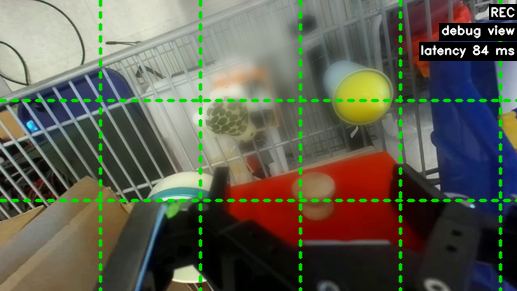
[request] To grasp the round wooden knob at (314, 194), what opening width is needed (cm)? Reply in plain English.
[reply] Around 2.2 centimeters across.
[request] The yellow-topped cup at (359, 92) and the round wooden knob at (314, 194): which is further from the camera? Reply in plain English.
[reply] My answer is the yellow-topped cup.
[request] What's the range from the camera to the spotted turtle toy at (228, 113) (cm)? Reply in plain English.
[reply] Looks like 29.4 centimeters.
